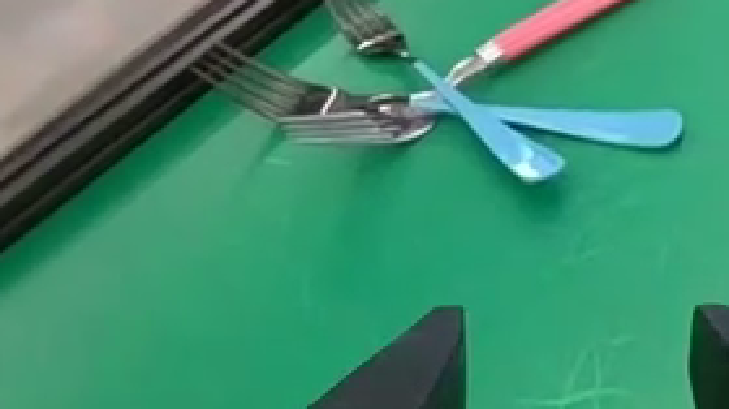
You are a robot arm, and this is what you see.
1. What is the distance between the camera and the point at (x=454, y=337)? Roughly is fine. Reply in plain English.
Seen from the camera, the point at (x=454, y=337) lies at a depth of 9cm.
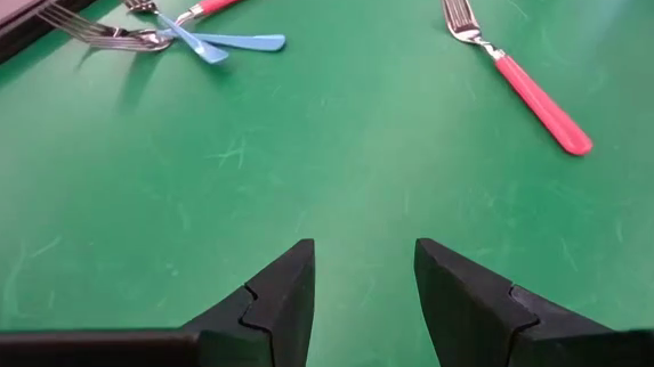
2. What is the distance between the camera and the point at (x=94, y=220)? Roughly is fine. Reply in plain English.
Seen from the camera, the point at (x=94, y=220) lies at a depth of 23cm.
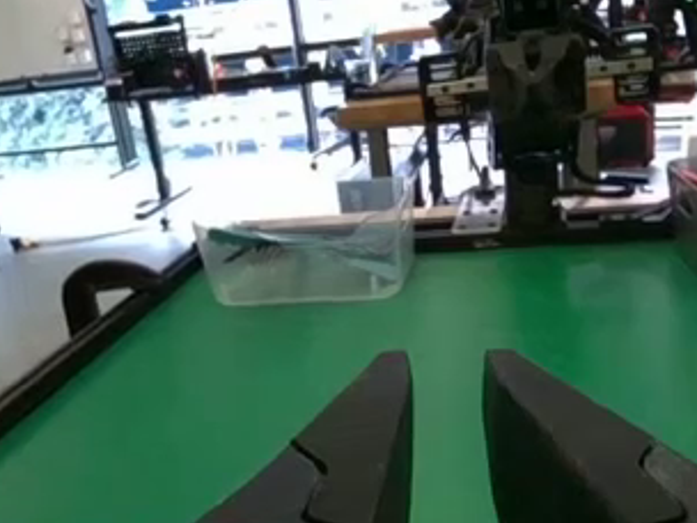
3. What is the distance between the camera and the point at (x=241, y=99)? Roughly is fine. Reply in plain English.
Seen from the camera, the point at (x=241, y=99) lies at a depth of 433cm.
